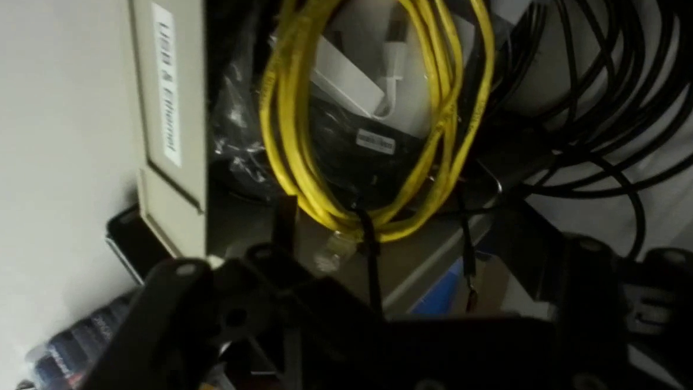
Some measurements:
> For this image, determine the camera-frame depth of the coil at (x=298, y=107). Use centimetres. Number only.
20.2
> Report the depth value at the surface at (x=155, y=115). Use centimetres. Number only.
20.4
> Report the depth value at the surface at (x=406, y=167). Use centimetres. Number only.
24.6
